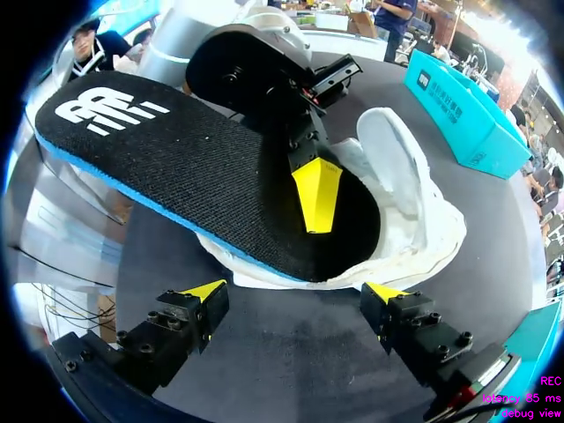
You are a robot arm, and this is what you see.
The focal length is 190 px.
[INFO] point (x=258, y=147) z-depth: 9 cm.
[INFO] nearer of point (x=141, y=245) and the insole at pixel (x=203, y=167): The insole at pixel (x=203, y=167).
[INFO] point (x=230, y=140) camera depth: 8 cm.
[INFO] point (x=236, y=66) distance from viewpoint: 9 cm.
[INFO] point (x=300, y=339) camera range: 17 cm.
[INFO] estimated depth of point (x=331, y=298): 19 cm.
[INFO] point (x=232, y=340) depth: 17 cm.
